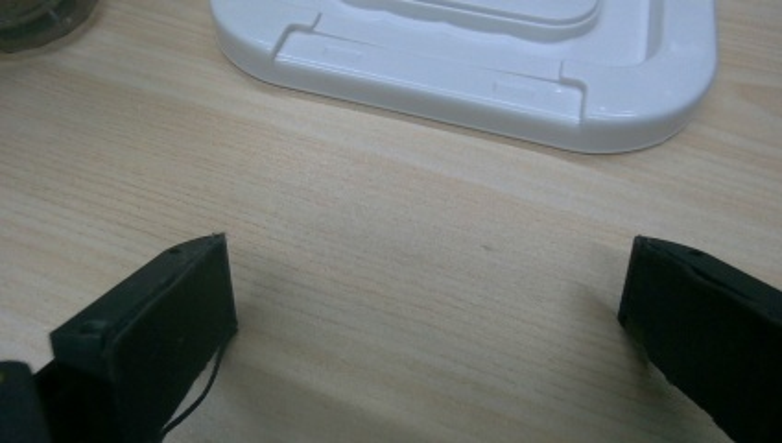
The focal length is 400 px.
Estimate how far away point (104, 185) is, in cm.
11.4
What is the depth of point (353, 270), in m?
0.102
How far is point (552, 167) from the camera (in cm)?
11.6
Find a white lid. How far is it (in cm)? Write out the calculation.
Pixel: (568, 74)
Edges: (255, 76), (712, 76)
Size in pixels = 712 - 255 = 457 px
Actual size ≈ 14.0 cm
Depth = focal length × actual size / size in pixels = 400 × 14.0 / 457 = 12.3 cm
